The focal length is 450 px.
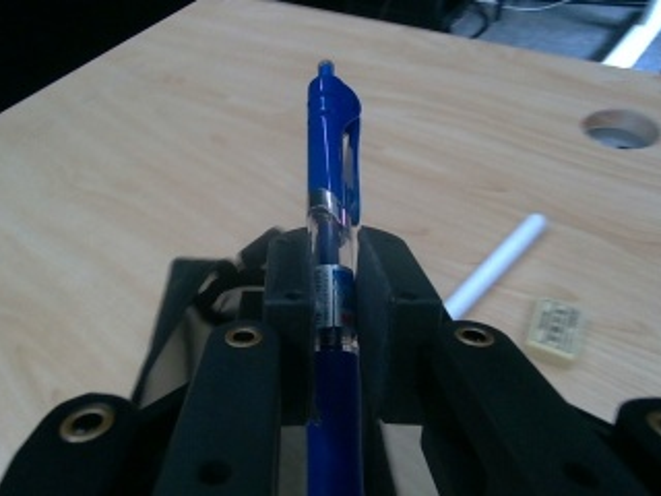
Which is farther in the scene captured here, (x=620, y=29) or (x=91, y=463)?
(x=620, y=29)

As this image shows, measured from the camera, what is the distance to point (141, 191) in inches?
14.21

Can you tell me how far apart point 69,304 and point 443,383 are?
29.6 cm

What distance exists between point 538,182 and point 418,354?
0.936 feet

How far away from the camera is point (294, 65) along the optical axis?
0.471m

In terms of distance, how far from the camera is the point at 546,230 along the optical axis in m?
0.297

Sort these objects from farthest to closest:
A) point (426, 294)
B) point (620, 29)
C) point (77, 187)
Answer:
1. point (620, 29)
2. point (77, 187)
3. point (426, 294)

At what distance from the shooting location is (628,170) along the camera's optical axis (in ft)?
1.066

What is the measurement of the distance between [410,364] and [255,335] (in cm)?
2.7

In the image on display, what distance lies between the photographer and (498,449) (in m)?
0.054

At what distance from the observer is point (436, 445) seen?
0.074 meters

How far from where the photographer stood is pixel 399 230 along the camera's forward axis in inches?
12.10

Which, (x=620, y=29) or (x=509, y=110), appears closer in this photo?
(x=509, y=110)

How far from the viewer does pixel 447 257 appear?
290 millimetres

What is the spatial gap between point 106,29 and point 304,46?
15.27 inches

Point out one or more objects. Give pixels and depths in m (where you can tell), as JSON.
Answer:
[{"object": "clip", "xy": [354, 195]}, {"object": "tabletop", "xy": [622, 129], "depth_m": 0.368}, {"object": "small pale rectangular eraser", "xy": [558, 329], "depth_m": 0.239}]

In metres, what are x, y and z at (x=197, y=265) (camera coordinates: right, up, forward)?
(-0.067, -0.009, 0.220)

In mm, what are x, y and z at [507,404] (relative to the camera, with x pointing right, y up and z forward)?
(22, -20, 59)
